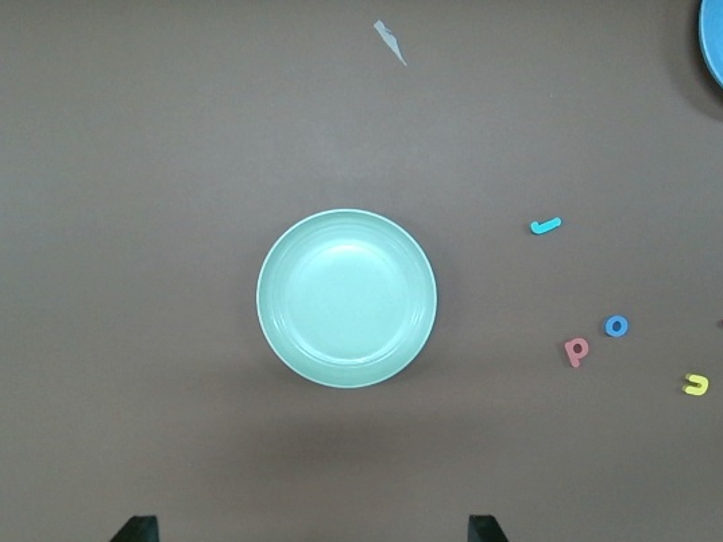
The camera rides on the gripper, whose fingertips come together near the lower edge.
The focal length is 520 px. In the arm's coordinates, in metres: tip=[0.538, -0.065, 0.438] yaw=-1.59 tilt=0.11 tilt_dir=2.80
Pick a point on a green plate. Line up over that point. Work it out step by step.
Green plate: at (345, 286)
Where the gripper would land: (351, 311)
Error right in the image ≈ -0.006 m
Error up in the image ≈ 0.028 m
Image right, in the arm's axes = (cos(yaw), sin(yaw)) = (cos(-1.59), sin(-1.59)) = (-0.019, -1.000)
Image up, in the arm's axes = (-sin(yaw), cos(yaw)) = (1.000, -0.019)
Move = error right × image right + error up × image up = -0.006 × (-0.019, -1.000) + 0.028 × (1.000, -0.019) = (0.028, 0.005) m
Target = tip + move = (0.538, -0.065) + (0.028, 0.005) = (0.566, -0.060) m
Length of the move = √(0.028² + 0.005²) = 0.028 m
Lined up already (within 0.02 m)? 0.028 ≥ 0.02, so no
